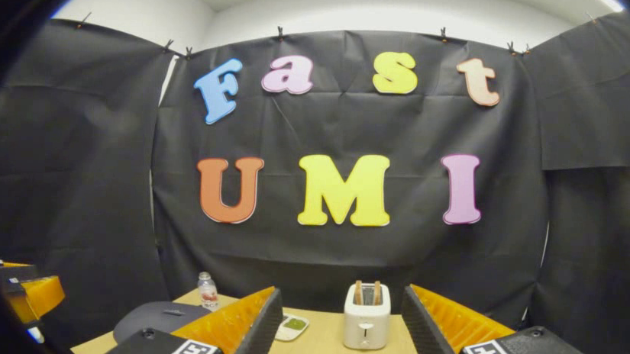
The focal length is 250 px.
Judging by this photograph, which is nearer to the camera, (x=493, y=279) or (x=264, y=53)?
(x=493, y=279)

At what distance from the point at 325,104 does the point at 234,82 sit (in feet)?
1.585

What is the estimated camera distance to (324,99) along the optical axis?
3.430 ft

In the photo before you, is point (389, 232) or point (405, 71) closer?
point (389, 232)

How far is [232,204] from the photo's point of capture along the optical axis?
1.010 m

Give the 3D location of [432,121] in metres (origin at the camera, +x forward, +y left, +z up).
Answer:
(0.947, -0.498, 0.281)

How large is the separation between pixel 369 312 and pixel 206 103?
3.867 feet

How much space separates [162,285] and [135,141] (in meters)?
0.745

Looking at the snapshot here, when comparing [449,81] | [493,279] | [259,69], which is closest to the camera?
[493,279]

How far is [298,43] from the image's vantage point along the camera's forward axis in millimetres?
1132

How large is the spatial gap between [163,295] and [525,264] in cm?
169.7

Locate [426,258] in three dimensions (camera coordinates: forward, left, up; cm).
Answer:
(84.5, -43.6, -36.1)

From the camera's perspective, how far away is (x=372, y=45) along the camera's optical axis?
1.062 meters

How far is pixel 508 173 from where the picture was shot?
822mm

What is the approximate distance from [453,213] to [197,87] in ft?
4.473

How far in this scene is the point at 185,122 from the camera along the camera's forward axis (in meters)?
1.055

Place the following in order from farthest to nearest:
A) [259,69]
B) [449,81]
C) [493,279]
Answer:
1. [259,69]
2. [449,81]
3. [493,279]

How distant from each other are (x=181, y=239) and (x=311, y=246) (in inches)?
24.98

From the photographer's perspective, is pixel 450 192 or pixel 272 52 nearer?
pixel 450 192

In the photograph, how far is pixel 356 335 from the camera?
0.516 metres

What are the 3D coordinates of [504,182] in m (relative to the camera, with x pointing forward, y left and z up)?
(0.819, -0.803, -0.010)

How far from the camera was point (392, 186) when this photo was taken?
93.6cm

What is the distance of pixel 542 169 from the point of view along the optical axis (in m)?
0.766
